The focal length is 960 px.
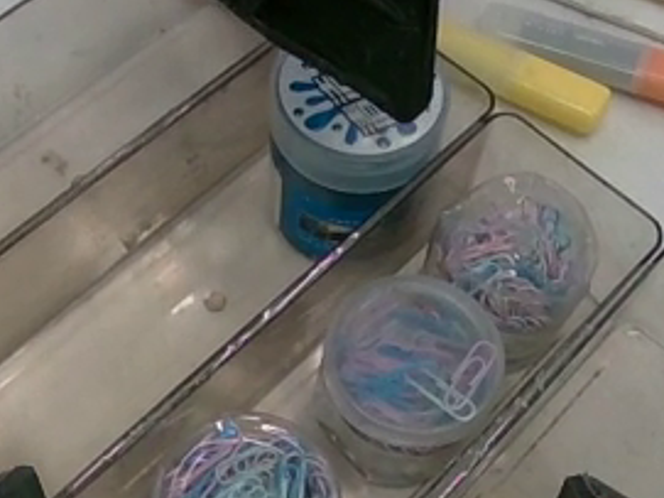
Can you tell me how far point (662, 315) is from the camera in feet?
1.21

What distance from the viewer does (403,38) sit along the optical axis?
0.29 meters

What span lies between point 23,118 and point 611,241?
0.800 feet

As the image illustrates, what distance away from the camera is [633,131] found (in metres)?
0.44

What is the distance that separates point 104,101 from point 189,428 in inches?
6.74

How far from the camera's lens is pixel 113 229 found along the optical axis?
1.197 feet

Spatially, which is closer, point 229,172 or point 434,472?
point 434,472

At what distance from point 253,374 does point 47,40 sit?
162 millimetres

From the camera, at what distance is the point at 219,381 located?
12.33 inches

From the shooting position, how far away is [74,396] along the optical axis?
0.36m

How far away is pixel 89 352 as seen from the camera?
0.37 metres

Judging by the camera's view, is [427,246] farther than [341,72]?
Yes

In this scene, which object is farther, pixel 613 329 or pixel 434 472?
pixel 613 329

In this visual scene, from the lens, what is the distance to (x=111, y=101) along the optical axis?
42.9cm

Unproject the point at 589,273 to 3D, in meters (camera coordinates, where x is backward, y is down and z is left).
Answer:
(-0.341, 0.009, -0.091)

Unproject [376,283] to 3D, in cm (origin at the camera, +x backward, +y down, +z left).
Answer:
(-32.9, 1.2, -1.5)

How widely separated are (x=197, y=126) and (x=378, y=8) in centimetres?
10.9

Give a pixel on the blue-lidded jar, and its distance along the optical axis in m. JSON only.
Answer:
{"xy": [356, 133], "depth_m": 0.338}
